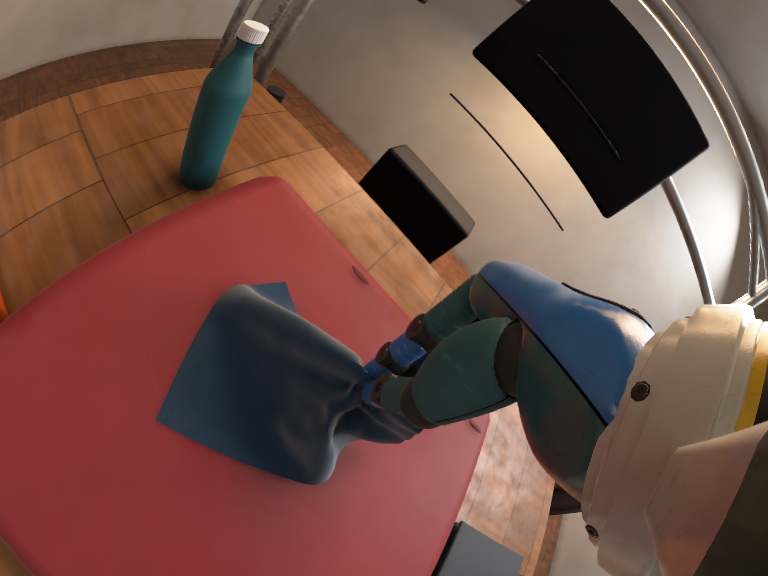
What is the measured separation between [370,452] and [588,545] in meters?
2.609

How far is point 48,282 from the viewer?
0.166 meters

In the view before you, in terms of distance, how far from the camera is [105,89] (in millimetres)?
267

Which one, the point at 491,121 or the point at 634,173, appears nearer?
the point at 634,173

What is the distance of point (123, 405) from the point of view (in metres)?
0.139

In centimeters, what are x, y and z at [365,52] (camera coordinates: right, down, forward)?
(-13.5, -171.5, 173.6)

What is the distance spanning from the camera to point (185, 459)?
0.151 meters

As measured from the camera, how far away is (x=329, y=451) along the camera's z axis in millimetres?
176

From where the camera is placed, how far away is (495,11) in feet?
4.046

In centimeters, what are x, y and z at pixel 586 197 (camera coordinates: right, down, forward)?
(133.3, -59.6, 162.2)

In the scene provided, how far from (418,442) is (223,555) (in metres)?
0.210

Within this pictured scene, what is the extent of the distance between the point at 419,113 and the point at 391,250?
1772 mm

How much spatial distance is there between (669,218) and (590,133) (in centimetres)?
146.9

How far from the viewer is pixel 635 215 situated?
4.889 ft

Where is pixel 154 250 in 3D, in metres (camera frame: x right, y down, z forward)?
(-0.190, -0.031, 0.199)

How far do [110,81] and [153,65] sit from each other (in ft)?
1.248

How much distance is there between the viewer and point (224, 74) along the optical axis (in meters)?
0.213

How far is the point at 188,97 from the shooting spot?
0.378 meters

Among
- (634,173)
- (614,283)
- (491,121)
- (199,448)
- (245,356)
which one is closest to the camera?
(199,448)

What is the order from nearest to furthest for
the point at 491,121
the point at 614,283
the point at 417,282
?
the point at 417,282, the point at 491,121, the point at 614,283

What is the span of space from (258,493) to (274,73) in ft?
9.352

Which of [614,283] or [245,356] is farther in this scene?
[614,283]

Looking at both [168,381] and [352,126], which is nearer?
[168,381]
